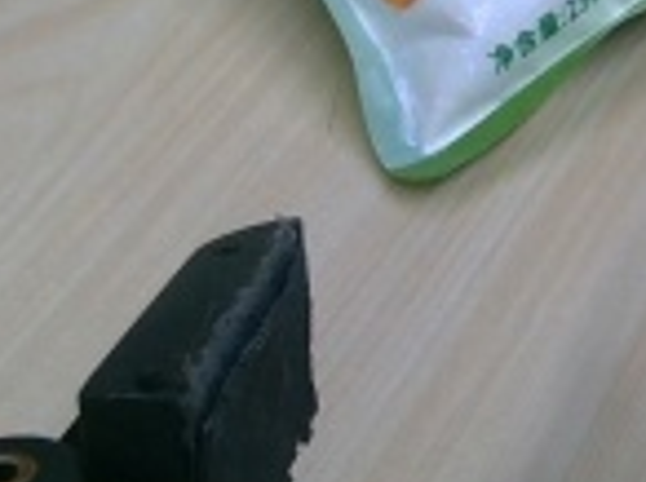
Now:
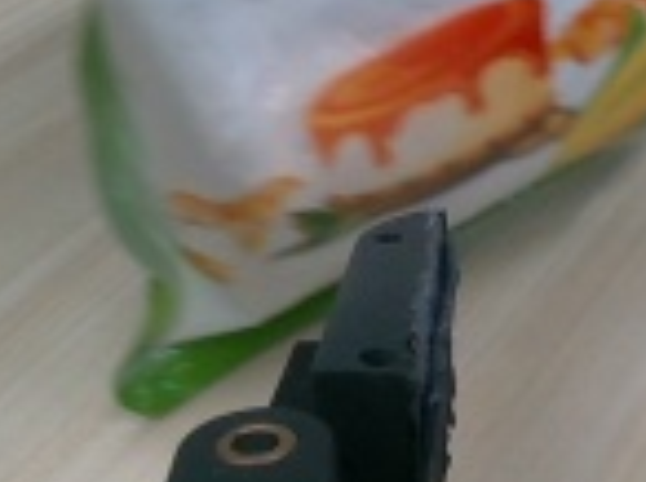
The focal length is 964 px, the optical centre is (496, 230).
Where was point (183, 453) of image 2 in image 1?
on the gripper
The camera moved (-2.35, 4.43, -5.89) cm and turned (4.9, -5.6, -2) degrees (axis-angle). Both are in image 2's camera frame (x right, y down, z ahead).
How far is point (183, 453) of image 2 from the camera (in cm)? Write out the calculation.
Same point in image 1: it moves with the camera, so can't triangulate
Estimated depth ~ 6.9 cm
